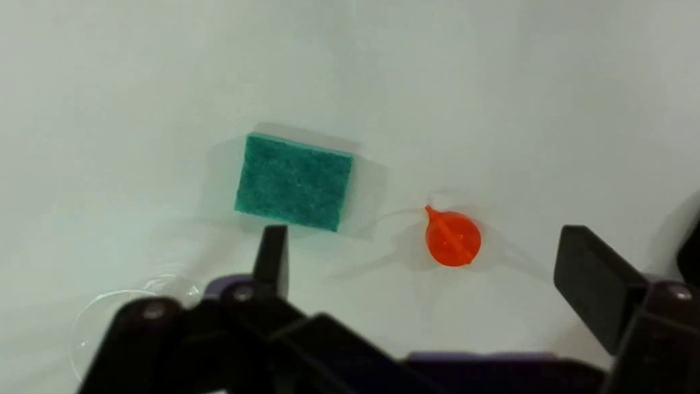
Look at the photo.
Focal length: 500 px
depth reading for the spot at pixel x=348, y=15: 37.1 cm
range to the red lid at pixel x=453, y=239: 39.9 cm
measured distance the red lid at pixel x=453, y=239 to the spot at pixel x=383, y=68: 14.4 cm
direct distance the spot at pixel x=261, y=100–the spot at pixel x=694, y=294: 31.7 cm
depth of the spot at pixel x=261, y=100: 38.2 cm
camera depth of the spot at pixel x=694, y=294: 11.9 cm
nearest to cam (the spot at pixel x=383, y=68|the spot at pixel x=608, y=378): the spot at pixel x=608, y=378
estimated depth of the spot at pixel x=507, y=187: 40.4 cm
